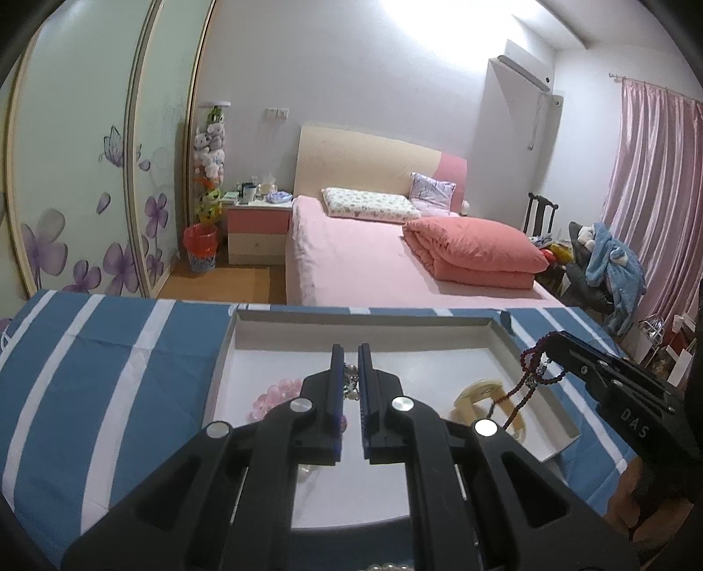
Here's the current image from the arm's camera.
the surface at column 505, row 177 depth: 2.30 m
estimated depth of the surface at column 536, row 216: 2.08 m
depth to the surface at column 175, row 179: 1.50 m
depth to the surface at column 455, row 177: 2.11 m
